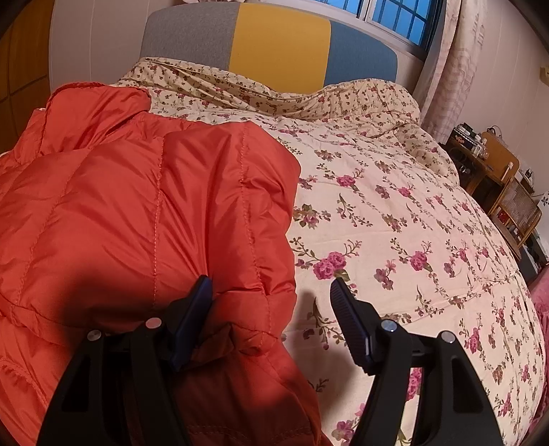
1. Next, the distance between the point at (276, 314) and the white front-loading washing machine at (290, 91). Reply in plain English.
I don't see a white front-loading washing machine.
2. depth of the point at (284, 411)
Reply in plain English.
The distance between the lens and the point at (284, 411) is 0.071 m.
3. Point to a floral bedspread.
(394, 220)
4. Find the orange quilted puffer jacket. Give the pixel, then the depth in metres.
(127, 209), 0.109 m
